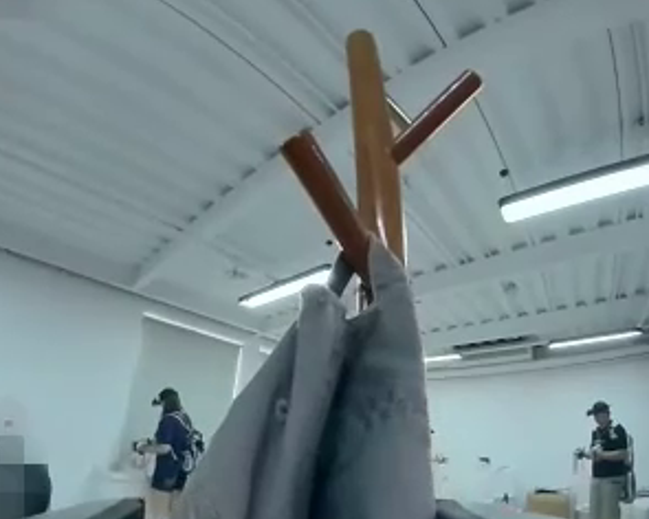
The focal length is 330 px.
Q1. What's the distance from my viewpoint to the point at x=216, y=49? No need to be exact.
A1. 182 cm

Q2. What's the depth of the point at x=595, y=344 in this frame? No need to be exact.
A2. 414 cm

Q3. How far would I have to move to get from the point at x=117, y=245 to the point at x=537, y=418 in a straight line? No need to be exact.
A3. 585 cm

Q4. What is the distance between the point at x=53, y=205 and the point at x=595, y=344, measured point to point? No need to be exact.
A4. 697 cm

Q5. Quick one: how much further out is the point at x=53, y=205 than the point at x=229, y=29? No need to be exact.
A5. 98 cm

Q6. How far does the point at x=498, y=218 lie from the point of view of this shot? No need to be exact.
A6. 301 cm

